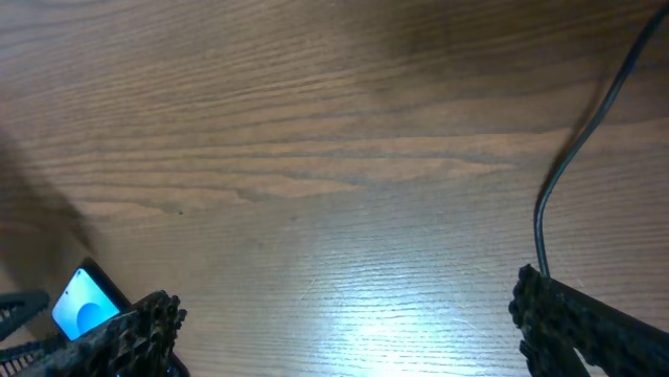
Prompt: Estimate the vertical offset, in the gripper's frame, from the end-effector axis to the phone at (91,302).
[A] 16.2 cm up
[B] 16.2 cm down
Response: [B]

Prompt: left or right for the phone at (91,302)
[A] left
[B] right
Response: [A]

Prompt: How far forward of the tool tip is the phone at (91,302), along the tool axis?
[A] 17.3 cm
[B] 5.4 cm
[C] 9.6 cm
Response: [A]

